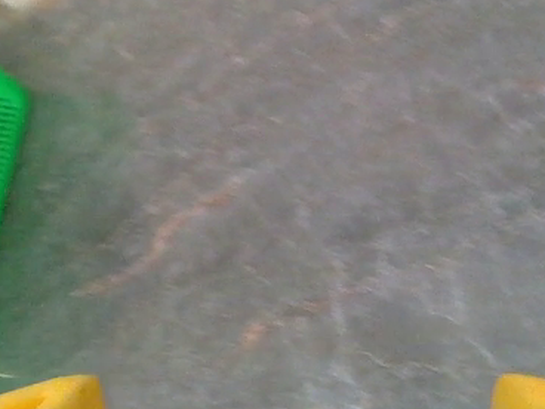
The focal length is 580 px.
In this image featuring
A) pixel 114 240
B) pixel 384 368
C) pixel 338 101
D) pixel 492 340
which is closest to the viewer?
pixel 492 340

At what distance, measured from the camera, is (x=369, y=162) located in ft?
1.101

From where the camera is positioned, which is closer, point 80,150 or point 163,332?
point 163,332

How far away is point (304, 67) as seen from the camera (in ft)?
1.263

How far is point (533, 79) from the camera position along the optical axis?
28.9 centimetres

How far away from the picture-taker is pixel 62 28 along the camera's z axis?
23.60 inches

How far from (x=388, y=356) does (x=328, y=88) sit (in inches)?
6.66

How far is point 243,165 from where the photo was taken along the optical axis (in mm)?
396

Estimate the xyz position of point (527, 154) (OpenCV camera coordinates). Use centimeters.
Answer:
(12.7, -2.5, 28.1)

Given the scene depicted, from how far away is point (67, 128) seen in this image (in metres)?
0.542

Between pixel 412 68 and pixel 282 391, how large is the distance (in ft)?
0.659

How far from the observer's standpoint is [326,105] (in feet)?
1.198

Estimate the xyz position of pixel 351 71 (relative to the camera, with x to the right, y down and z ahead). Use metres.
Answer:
(0.050, -0.084, 0.361)

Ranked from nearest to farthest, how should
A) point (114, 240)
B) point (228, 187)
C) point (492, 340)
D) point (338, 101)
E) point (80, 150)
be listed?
1. point (492, 340)
2. point (338, 101)
3. point (228, 187)
4. point (114, 240)
5. point (80, 150)

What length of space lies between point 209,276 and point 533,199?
209 millimetres

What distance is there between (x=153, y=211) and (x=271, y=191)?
4.34 inches

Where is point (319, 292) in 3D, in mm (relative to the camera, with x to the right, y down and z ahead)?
(27, 50, 334)

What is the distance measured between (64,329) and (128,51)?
0.243 metres

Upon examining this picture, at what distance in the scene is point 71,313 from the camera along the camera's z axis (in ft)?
1.531

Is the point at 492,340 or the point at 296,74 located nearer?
the point at 492,340

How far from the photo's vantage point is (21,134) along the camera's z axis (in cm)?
58.3

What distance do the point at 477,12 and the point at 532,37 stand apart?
0.122 feet

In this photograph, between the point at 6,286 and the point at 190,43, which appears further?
the point at 6,286
